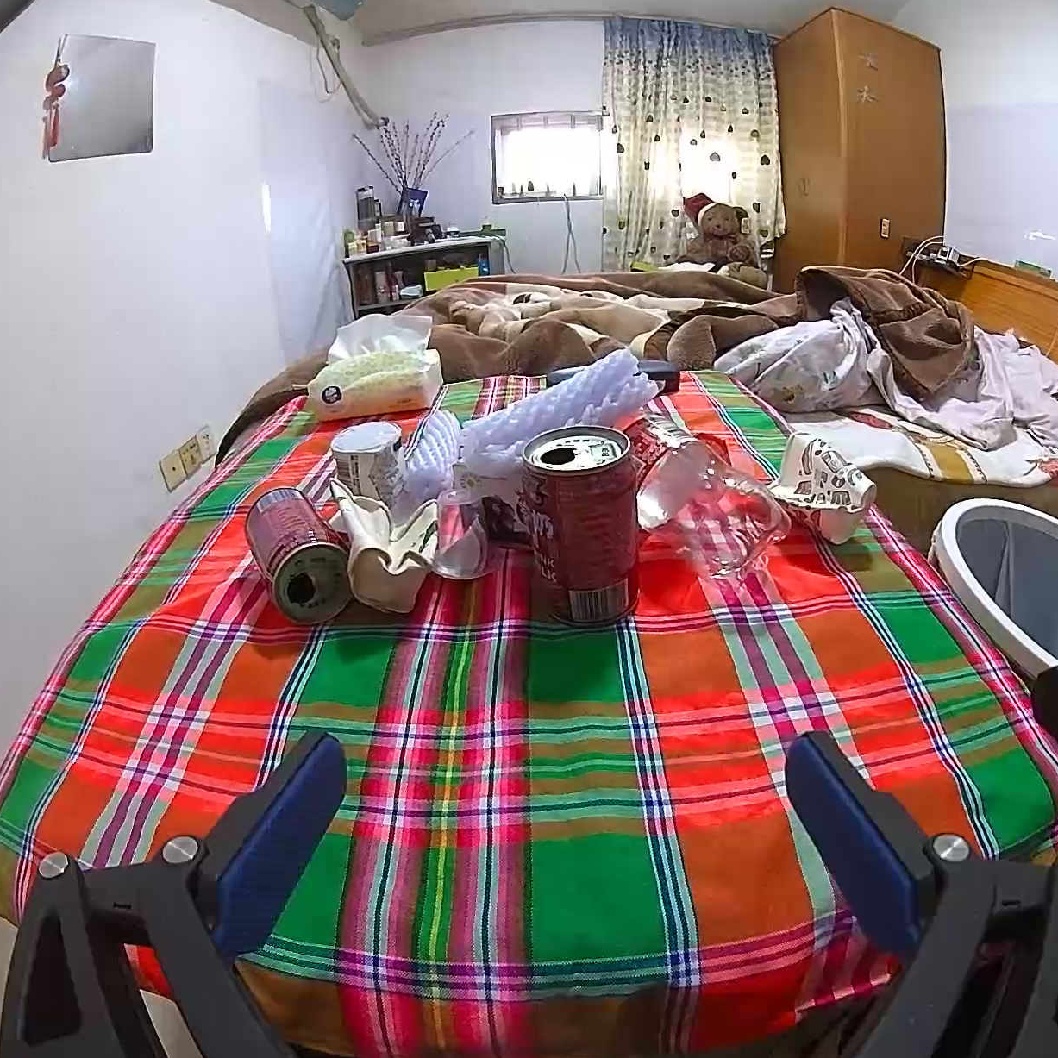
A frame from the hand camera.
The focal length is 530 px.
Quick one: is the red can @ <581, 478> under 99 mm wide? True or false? true
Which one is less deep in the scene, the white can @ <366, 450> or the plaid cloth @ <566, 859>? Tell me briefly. The plaid cloth, I think.
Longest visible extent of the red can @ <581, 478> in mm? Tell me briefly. 93 mm.
